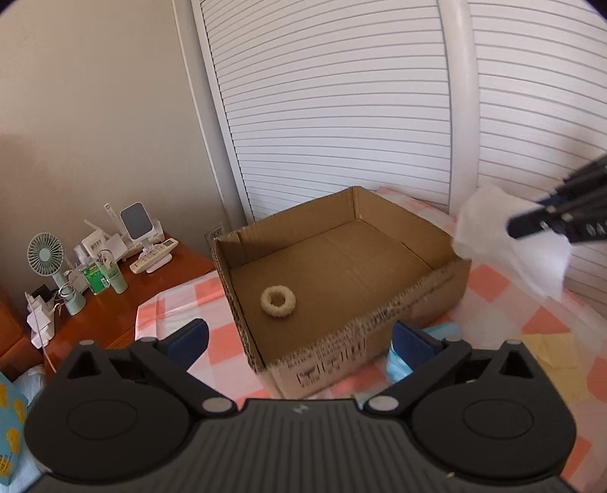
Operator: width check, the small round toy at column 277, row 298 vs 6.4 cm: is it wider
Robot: No
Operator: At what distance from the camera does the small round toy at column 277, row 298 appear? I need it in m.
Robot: Roughly 0.344 m
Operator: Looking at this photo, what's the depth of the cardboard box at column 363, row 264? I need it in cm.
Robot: Roughly 38.5 cm
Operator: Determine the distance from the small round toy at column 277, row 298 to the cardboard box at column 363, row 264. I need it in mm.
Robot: Roughly 129 mm
